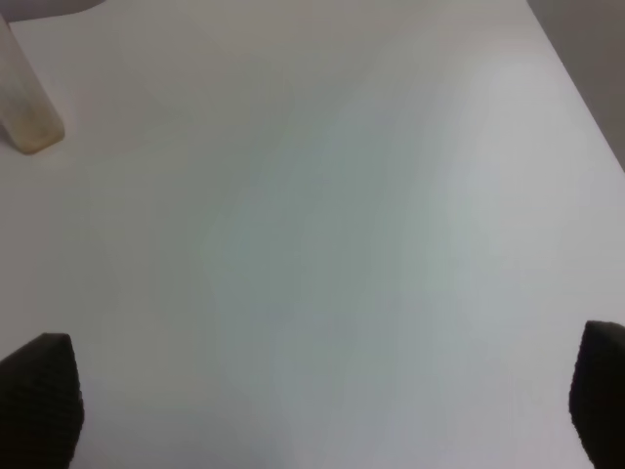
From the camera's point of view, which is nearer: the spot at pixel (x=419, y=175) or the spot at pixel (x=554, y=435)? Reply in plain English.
Of the spot at pixel (x=419, y=175) and the spot at pixel (x=554, y=435), the lower depth value goes to the spot at pixel (x=554, y=435).
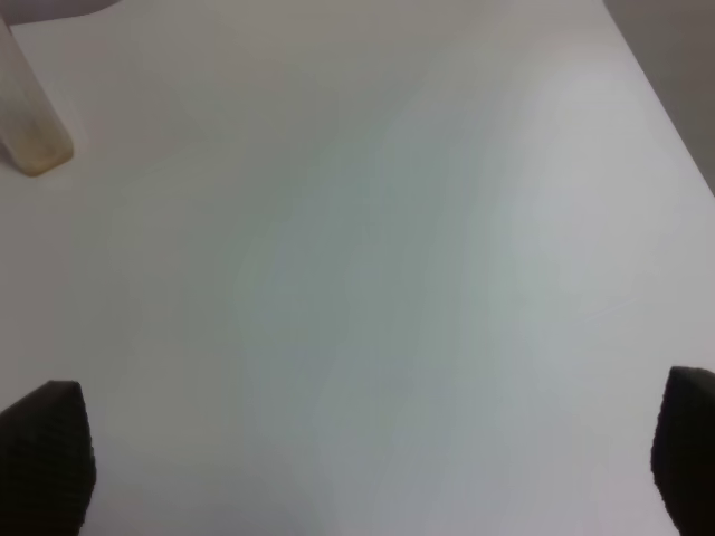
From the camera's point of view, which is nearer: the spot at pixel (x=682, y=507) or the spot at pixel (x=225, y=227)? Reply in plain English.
Of the spot at pixel (x=682, y=507) and the spot at pixel (x=225, y=227), the lower depth value goes to the spot at pixel (x=682, y=507).
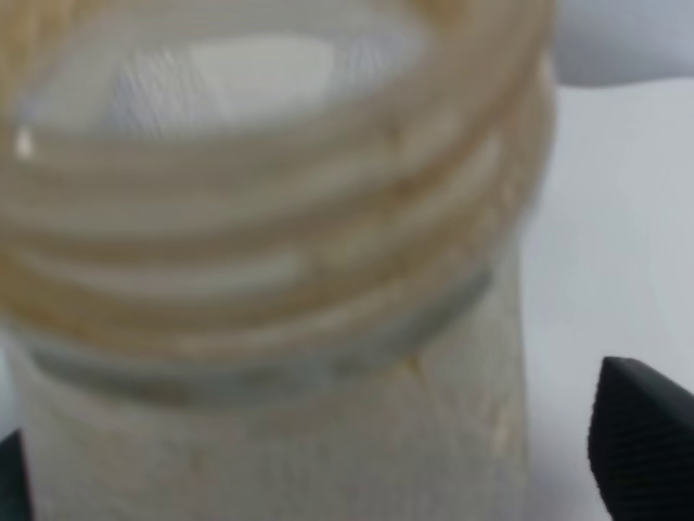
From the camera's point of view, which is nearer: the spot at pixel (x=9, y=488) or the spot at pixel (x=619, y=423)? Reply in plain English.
Of the spot at pixel (x=9, y=488) and the spot at pixel (x=619, y=423), the lower depth value goes to the spot at pixel (x=9, y=488).
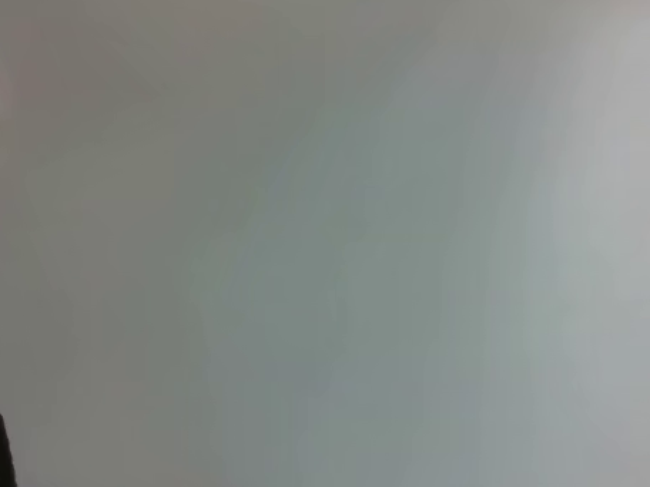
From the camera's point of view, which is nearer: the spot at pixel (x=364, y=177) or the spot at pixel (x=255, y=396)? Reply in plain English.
Of the spot at pixel (x=364, y=177) and the spot at pixel (x=255, y=396), the lower depth value goes to the spot at pixel (x=255, y=396).
